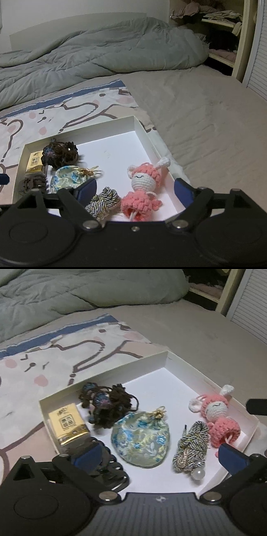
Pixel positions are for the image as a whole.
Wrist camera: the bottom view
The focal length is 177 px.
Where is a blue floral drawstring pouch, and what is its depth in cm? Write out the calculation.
Position in the image: (142, 439)
Edges: (135, 411), (146, 468)
Size in the image = sqrt((146 - 135)^2 + (468 - 411)^2) = 58 px
Actual size ≈ 9.2 cm
Depth = focal length * actual size / size in the image = 177 * 9.2 / 58 = 28.1 cm
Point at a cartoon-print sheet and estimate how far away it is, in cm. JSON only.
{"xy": [19, 377], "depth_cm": 31.1}
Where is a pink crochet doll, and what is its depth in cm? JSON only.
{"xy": [219, 415], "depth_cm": 31.2}
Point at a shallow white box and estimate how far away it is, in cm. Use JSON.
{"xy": [185, 367], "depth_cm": 39.9}
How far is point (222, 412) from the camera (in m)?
0.31
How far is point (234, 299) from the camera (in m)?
0.87
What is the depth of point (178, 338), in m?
0.62
